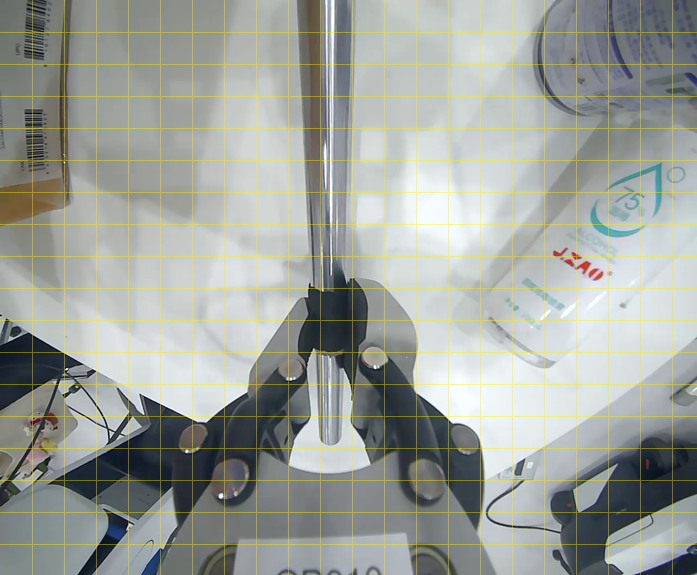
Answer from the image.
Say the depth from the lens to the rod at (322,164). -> 8.2 centimetres
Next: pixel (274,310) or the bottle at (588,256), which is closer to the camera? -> The bottle at (588,256)
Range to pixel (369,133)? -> 11.3 centimetres
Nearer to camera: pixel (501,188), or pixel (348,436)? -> Pixel (501,188)
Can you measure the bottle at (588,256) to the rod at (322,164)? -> 9.5 centimetres
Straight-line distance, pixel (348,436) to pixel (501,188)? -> 21.2 centimetres
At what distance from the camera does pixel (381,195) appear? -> 12.4 centimetres
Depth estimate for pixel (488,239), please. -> 12.3 centimetres
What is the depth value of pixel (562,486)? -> 98.4 centimetres
